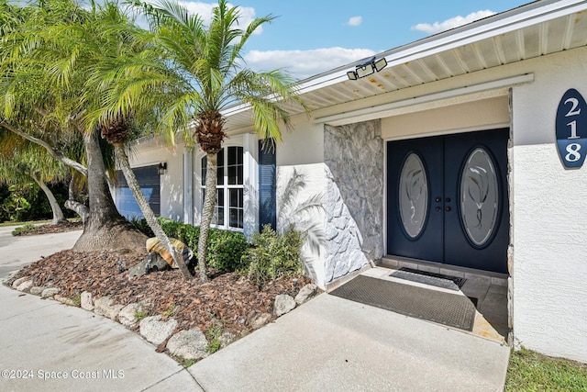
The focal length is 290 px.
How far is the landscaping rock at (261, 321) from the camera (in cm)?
397.1
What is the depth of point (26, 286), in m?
5.586
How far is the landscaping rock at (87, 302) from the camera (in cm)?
467.2
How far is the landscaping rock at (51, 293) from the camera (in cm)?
517.6
